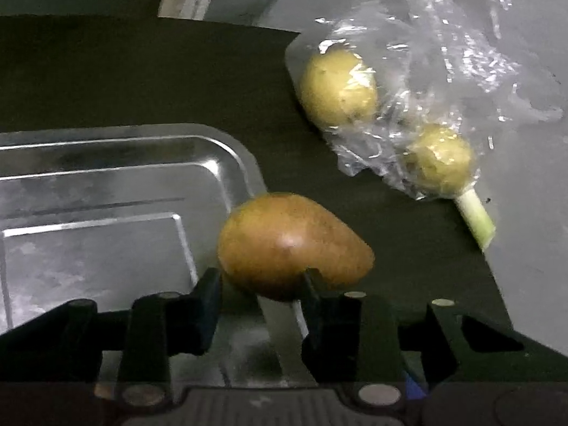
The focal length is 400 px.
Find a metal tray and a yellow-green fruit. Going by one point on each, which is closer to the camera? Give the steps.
Metal tray: at (18, 224), depth ~ 18.2 cm
Yellow-green fruit: at (338, 87), depth ~ 27.2 cm
Comparison: 18.2 < 27.2
Closer: metal tray
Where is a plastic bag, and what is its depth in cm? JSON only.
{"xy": [407, 82], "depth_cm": 26.3}
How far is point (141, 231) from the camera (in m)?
0.210
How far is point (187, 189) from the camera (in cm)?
23.4
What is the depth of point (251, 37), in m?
0.338
